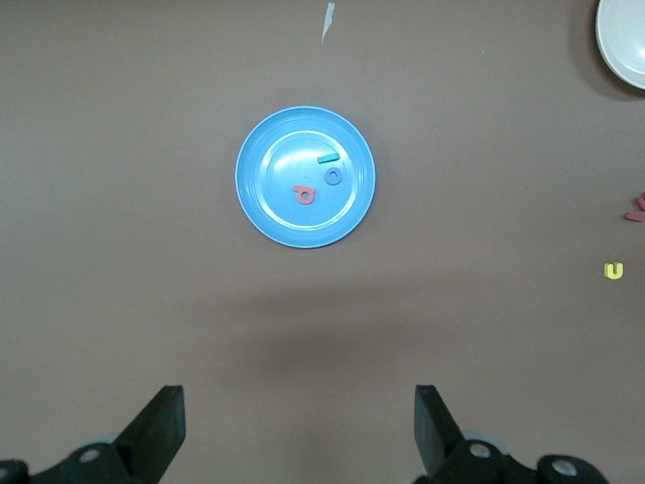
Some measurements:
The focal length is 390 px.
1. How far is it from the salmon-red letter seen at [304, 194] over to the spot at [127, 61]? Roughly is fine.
12 inches.
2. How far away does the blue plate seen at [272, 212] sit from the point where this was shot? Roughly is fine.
23 inches.
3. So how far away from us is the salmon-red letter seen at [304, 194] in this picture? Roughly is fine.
22 inches.
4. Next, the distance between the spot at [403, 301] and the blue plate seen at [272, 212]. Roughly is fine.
9 inches.
